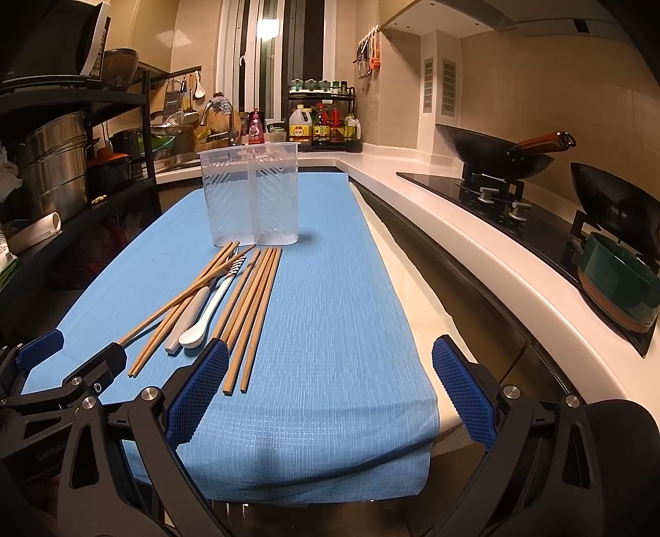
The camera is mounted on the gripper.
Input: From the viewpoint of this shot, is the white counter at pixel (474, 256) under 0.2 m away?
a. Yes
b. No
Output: b.
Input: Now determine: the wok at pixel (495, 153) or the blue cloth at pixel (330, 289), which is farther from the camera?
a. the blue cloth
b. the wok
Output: b.
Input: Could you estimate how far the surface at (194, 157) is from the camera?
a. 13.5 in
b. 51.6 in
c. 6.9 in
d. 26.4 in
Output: b.
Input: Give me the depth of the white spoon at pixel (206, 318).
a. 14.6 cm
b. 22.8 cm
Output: b.
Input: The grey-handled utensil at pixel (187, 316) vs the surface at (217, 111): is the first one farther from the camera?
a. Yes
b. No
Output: b.
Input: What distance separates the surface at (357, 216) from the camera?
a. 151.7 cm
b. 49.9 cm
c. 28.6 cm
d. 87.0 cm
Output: b.
